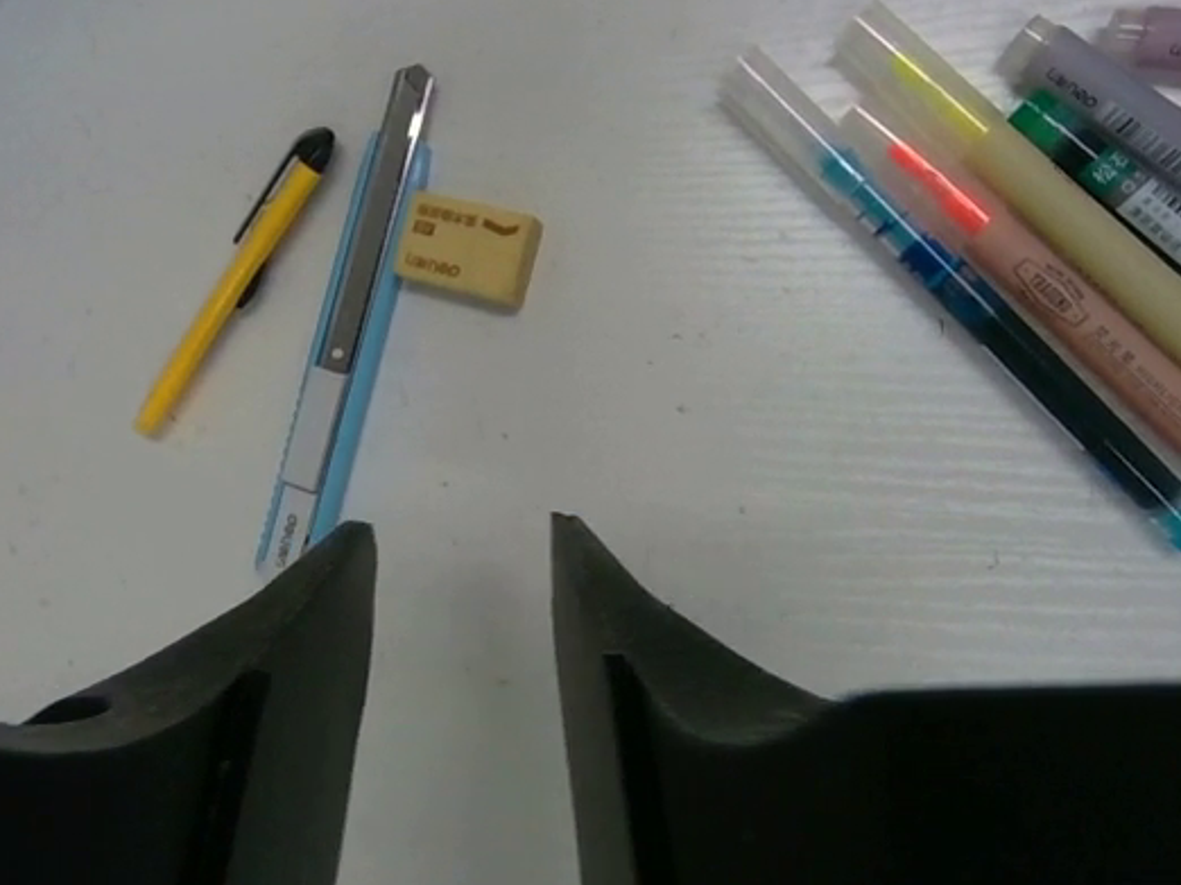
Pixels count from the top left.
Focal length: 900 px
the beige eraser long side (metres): 0.034
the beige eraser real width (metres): 0.024
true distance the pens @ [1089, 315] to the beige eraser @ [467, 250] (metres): 0.134
